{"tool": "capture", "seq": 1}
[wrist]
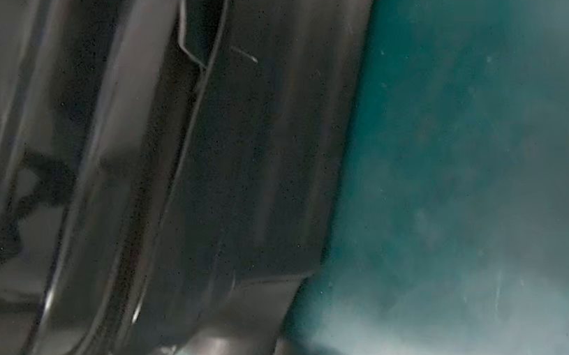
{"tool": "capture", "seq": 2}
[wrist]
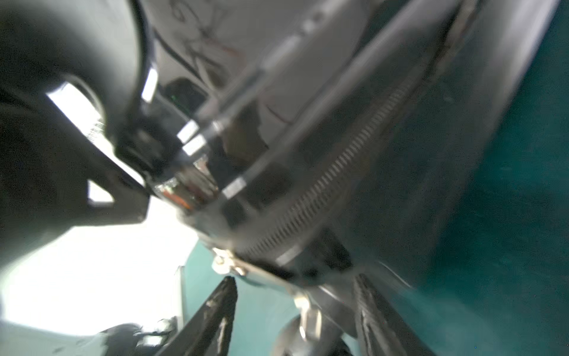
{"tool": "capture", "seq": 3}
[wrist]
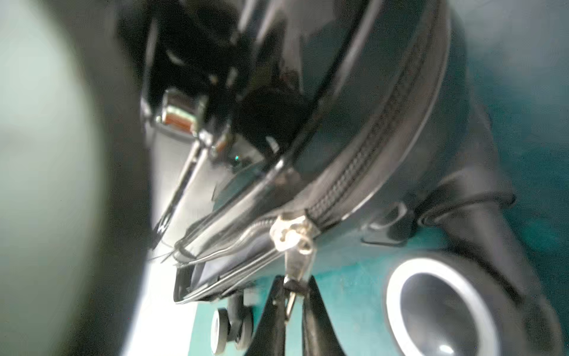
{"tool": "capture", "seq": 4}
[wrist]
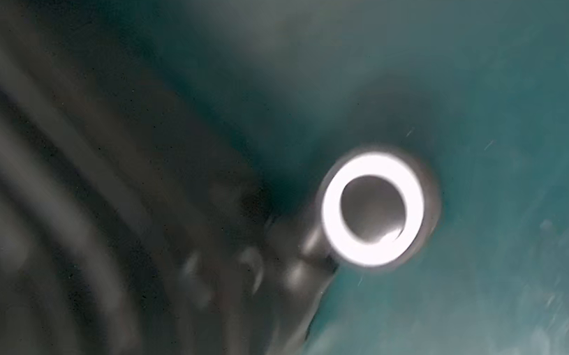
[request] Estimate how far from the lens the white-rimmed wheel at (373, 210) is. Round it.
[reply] Around 22 centimeters.
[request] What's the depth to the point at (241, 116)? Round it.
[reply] Around 31 centimeters.
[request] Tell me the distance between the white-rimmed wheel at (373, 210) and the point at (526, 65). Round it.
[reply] Around 11 centimeters.
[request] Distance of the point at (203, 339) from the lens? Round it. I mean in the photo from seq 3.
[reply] Around 47 centimeters.
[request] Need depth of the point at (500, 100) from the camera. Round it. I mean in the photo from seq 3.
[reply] Around 12 centimeters.
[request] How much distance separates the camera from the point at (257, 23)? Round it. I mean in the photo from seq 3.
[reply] Around 5 centimeters.
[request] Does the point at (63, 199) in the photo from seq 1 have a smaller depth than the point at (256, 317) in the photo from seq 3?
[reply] Yes.
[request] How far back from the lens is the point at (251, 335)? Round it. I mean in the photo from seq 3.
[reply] Around 30 centimeters.
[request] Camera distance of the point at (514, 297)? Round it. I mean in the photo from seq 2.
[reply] Around 13 centimeters.
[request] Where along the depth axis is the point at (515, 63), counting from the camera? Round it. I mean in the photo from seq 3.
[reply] Around 12 centimeters.
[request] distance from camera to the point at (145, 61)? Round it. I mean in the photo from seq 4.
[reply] Around 34 centimeters.
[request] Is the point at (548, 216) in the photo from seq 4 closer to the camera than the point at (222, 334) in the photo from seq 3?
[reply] Yes.
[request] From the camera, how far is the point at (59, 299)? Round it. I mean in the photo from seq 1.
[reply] Around 16 centimeters.
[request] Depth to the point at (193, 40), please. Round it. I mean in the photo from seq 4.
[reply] Around 33 centimeters.
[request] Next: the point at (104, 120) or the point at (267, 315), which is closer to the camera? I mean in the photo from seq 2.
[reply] The point at (104, 120).
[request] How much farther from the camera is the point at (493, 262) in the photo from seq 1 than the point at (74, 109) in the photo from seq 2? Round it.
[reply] 9 centimeters.
